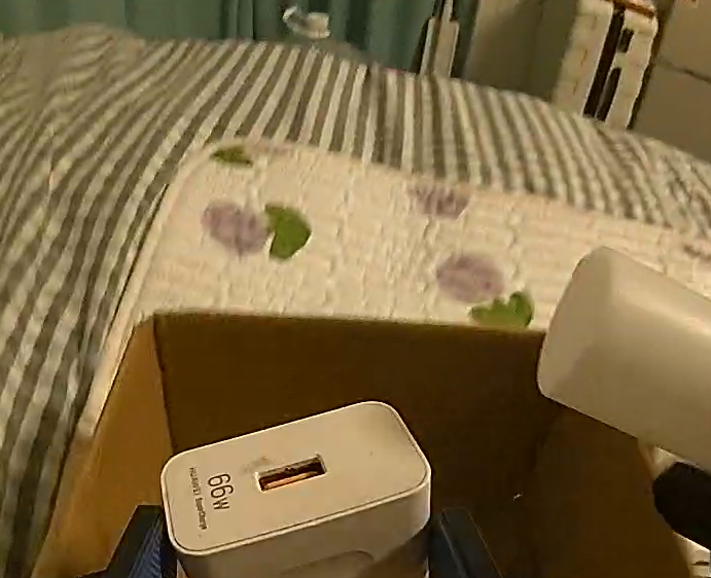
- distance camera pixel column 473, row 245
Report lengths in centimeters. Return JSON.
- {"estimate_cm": 43.6}
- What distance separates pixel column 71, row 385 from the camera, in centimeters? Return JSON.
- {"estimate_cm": 29.0}
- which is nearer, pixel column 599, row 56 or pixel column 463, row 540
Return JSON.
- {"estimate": "pixel column 463, row 540"}
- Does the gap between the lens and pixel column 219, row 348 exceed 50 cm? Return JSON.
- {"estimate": false}
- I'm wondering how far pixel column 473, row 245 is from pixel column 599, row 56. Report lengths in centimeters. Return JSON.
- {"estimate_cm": 151.3}
